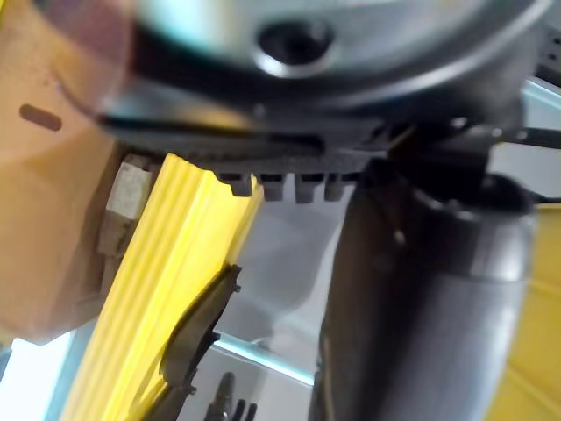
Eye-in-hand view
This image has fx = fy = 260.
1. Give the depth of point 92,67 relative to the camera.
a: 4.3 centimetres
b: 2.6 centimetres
a
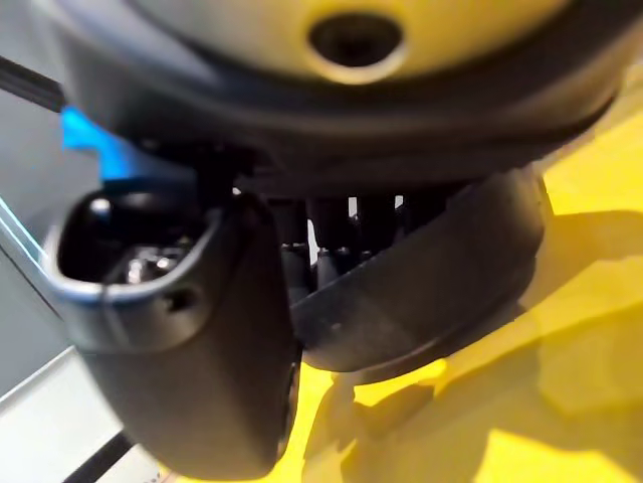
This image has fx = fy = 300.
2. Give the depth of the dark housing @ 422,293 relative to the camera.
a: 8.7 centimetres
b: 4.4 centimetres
a
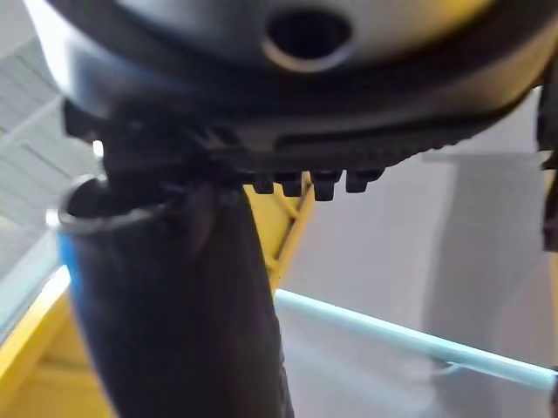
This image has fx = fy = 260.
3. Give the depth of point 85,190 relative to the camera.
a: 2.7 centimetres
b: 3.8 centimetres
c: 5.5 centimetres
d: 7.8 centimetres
c
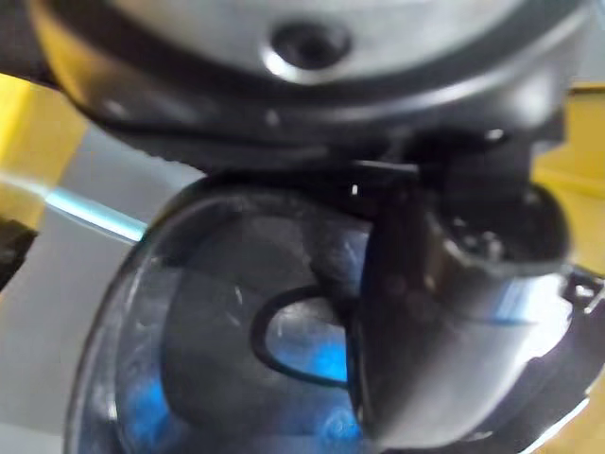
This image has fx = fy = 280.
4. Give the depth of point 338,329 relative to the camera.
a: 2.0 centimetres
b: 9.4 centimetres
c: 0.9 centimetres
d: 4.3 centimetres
b
